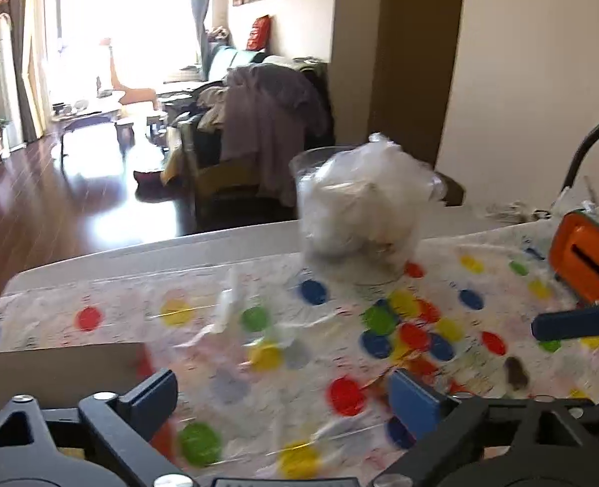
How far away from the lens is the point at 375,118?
2.277 m

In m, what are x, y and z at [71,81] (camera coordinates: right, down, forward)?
(-2.669, -2.023, 3.599)

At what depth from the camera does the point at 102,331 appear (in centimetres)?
43.5

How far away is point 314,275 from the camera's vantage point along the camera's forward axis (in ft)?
1.846

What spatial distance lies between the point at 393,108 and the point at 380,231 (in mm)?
2032

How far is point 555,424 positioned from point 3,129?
4.767 metres

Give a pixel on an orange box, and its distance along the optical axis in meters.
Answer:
[589,261], 0.524 meters

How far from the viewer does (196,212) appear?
83.87 inches

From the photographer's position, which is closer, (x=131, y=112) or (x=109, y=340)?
(x=109, y=340)

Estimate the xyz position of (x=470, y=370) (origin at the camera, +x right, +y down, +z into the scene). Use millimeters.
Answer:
(219, 154, 422)

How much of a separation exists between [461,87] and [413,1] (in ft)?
4.102

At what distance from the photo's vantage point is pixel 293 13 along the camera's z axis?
7.653ft

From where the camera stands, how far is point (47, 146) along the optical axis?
3.560 m

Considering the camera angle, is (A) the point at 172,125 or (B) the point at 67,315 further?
(A) the point at 172,125

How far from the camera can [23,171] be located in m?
2.966

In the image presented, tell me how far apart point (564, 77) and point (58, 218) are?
9.097 ft

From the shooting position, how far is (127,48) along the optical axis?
3.693 meters

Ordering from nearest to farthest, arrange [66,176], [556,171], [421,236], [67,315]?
[67,315], [421,236], [556,171], [66,176]

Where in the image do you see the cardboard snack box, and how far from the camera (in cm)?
[33, 367], 27.4 cm
